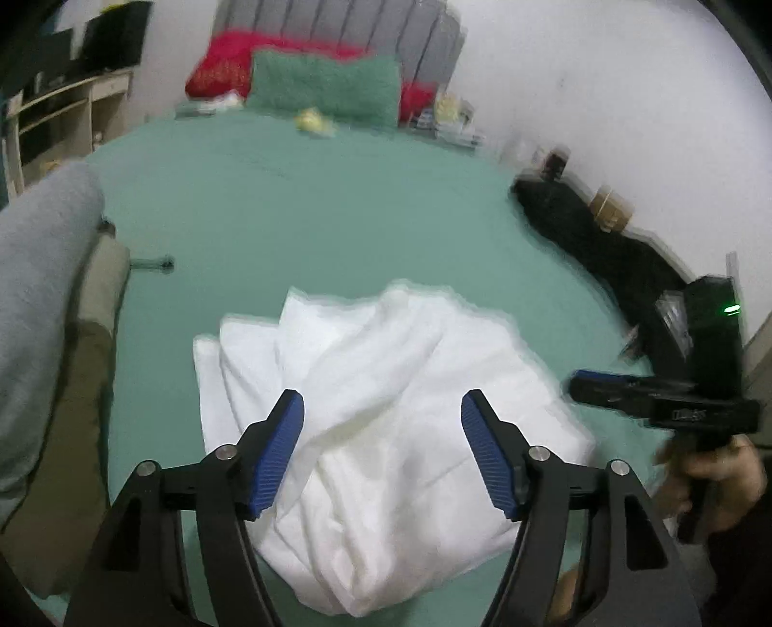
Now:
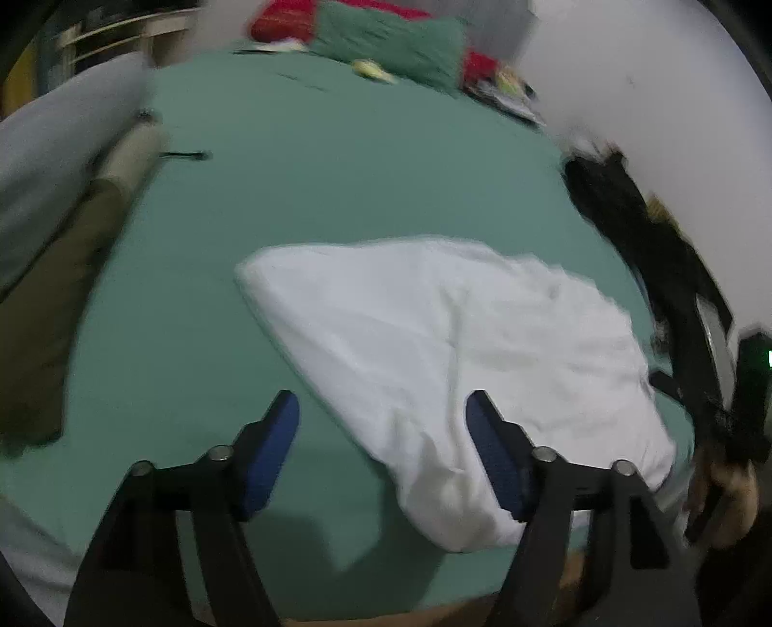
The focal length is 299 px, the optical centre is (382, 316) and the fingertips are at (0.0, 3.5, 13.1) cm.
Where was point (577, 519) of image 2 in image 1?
[572, 520]
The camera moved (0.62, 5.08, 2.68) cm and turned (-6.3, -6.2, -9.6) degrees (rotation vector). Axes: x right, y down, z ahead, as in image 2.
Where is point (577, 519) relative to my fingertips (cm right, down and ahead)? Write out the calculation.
Same point in image 1: (572, 520)
Lens distortion: too large to triangulate
Depth by eye ≈ 14.0 cm
Right of the camera ≈ 13.9 cm
Down from the camera ≈ 14.5 cm
Offset = (right, down, depth) − fingertips = (13.9, 14.5, 14.0) − (0.0, 3.5, 13.1) = (13.9, 11.0, 0.9) cm
If I closed now, would that point be between the fingertips? no
